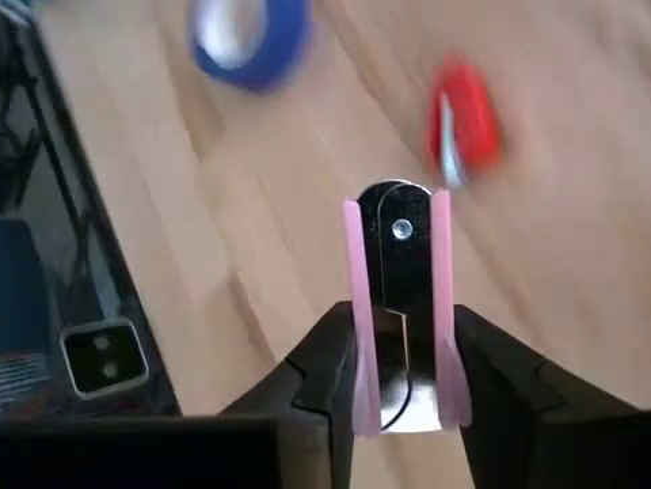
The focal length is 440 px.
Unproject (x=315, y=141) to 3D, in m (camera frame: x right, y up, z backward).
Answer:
(-0.004, 0.052, -0.224)

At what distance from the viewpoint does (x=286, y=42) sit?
0.22 meters

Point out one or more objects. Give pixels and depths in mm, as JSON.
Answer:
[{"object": "stapler remover", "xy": [398, 306], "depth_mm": 94}]

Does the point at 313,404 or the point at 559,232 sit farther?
the point at 559,232

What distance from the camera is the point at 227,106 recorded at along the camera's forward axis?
0.859ft

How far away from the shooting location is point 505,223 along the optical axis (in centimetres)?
16.8

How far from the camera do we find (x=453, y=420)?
91 mm

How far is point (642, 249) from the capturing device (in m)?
0.14

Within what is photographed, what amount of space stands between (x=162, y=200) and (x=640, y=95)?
27.1cm

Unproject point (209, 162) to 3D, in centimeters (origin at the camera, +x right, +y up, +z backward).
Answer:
(-6.9, 4.9, -27.2)

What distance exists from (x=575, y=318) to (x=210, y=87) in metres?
0.23

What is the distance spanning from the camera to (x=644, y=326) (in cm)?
14.0

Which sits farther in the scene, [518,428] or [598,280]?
[598,280]

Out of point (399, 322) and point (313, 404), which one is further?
point (399, 322)

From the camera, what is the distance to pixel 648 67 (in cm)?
13.7

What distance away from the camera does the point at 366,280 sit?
9.2 cm

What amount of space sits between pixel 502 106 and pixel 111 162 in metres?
0.28

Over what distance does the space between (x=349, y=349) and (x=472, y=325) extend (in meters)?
0.03
